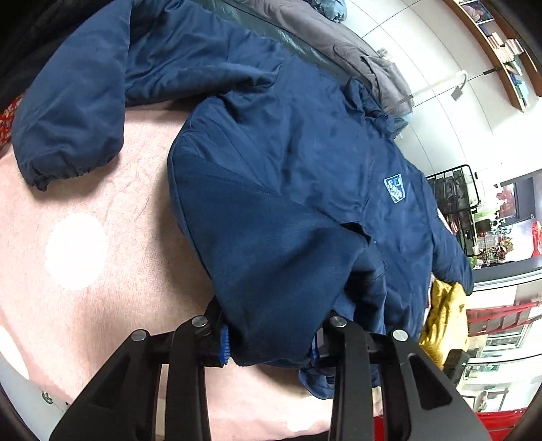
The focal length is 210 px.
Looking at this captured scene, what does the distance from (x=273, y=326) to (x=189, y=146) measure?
157 millimetres

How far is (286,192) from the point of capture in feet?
0.753

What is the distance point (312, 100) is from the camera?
299 mm

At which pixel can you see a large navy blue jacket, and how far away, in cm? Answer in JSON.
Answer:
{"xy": [288, 163], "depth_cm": 23.9}

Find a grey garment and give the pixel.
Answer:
(356, 44)

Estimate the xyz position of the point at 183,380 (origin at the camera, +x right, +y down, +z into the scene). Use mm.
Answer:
(-25, 44, 45)

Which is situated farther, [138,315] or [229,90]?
[229,90]

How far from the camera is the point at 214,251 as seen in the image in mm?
99

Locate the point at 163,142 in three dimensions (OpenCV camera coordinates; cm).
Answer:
(-10.9, -8.8, 18.0)

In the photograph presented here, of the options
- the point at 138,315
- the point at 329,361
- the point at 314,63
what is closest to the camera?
the point at 329,361

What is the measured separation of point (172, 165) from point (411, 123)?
1.641 m

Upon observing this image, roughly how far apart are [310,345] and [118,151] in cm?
20.1

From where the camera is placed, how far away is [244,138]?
20.7 cm

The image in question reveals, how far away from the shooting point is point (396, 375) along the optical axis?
47 millimetres

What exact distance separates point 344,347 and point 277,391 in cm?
18.1

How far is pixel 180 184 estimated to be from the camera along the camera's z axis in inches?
5.06

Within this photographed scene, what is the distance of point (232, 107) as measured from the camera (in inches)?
7.82

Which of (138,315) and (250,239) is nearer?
(250,239)

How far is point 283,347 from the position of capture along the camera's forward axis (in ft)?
0.244
